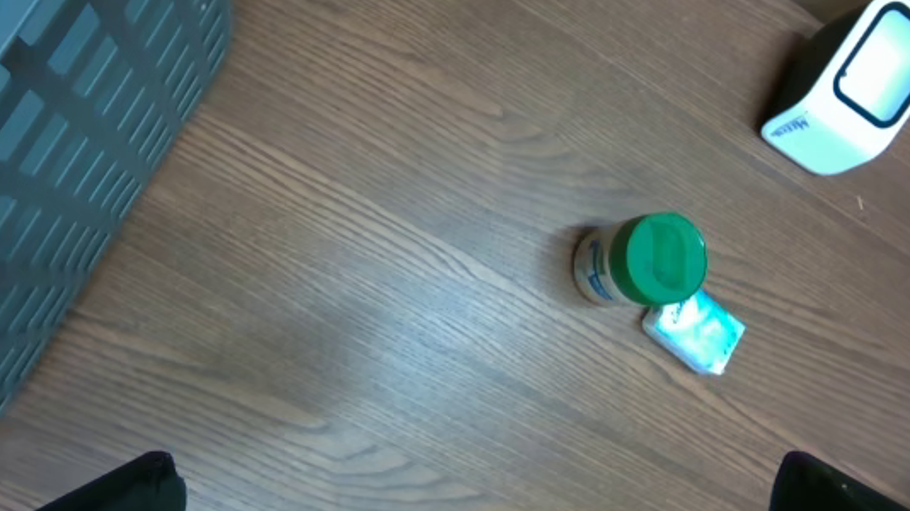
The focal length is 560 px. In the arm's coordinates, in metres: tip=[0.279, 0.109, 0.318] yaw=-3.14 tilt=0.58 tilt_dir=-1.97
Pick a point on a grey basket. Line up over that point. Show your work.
Grey basket: pixel (60, 68)
Spot straight below the gripper: (338, 363)
Error right in the picture ≈ -0.110 m
Error up in the picture ≈ 0.115 m
Picture right, in the arm's axes = (cos(yaw), sin(yaw)) = (cos(-3.14), sin(-3.14)) = (-1.000, -0.002)
Picture up, in the arm's axes = (-sin(yaw), cos(yaw)) = (0.002, -1.000)
Move = error right · picture right + error up · picture up = -0.110 · (-1.000, -0.002) + 0.115 · (0.002, -1.000) = (0.110, -0.115) m
New position = tip + move = (0.279, 0.109) + (0.110, -0.115) = (0.389, -0.006) m
Length of the move = √(0.110² + (-0.115)²) = 0.159 m
Lined up before the move (within 0.02 m)? 0.159 ≥ 0.02, so no
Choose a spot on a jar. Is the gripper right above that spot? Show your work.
Jar: pixel (639, 256)
Spot straight below the gripper: (338, 363)
Error right in the picture ≈ 0.196 m
Error up in the picture ≈ 0.079 m
Picture right, in the arm's axes = (cos(yaw), sin(yaw)) = (cos(-3.14), sin(-3.14)) = (-1.000, -0.002)
Picture up, in the arm's axes = (-sin(yaw), cos(yaw)) = (0.002, -1.000)
Move = error right · picture right + error up · picture up = 0.196 · (-1.000, -0.002) + 0.079 · (0.002, -1.000) = (-0.196, -0.079) m
New position = tip + move = (0.279, 0.109) + (-0.196, -0.079) = (0.083, 0.030) m
Length of the move = √((-0.196)² + (-0.079)²) = 0.211 m
Lined up (within 0.02 m)? 0.211 ≥ 0.02, so no
